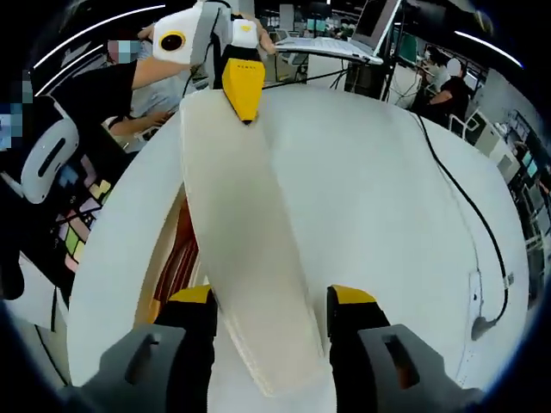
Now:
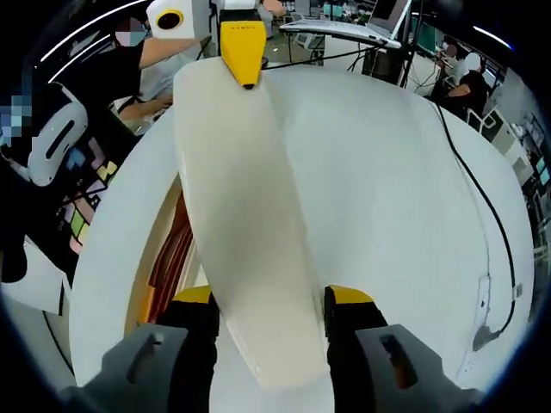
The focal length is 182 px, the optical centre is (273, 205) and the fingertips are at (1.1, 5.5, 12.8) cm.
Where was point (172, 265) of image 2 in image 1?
[177, 279]
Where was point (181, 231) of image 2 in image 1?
[183, 246]
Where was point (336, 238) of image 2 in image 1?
[324, 246]
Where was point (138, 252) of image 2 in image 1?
[142, 272]
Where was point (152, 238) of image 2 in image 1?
[155, 257]
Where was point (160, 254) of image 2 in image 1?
[164, 270]
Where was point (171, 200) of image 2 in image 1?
[172, 219]
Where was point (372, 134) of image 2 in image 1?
[355, 150]
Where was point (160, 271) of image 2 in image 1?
[165, 285]
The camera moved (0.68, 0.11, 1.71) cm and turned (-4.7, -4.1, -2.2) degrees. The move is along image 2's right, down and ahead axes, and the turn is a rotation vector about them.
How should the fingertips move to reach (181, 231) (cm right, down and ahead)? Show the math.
In image 1: (183, 246)
Lens distortion: too large to triangulate
Depth: about 15.3 cm
Right of the camera: about -8.6 cm
Down from the camera: about 2.4 cm
From the fingertips = (right, down, depth) - fingertips = (-8.6, 2.4, 15.3) - (1.1, 5.5, 12.8) = (-9.7, -3.1, 2.5) cm
Would the fingertips close on that exact spot? no
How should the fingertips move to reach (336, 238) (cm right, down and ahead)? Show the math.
In image 1: (324, 246)
Lens distortion: small
Corrected for the turn = (324, 246) rotated by (4.7, 4.1, 2.2) degrees = (336, 233)
Parallax in y = 233 - 238 = -5 px, too small to triangulate
Depth: about 14.9 cm
Right of the camera: about 5.4 cm
Down from the camera: about 2.9 cm
From the fingertips = (right, down, depth) - fingertips = (5.4, 2.9, 14.9) - (1.1, 5.5, 12.8) = (4.3, -2.6, 2.1) cm
Would the fingertips close on that exact spot? no
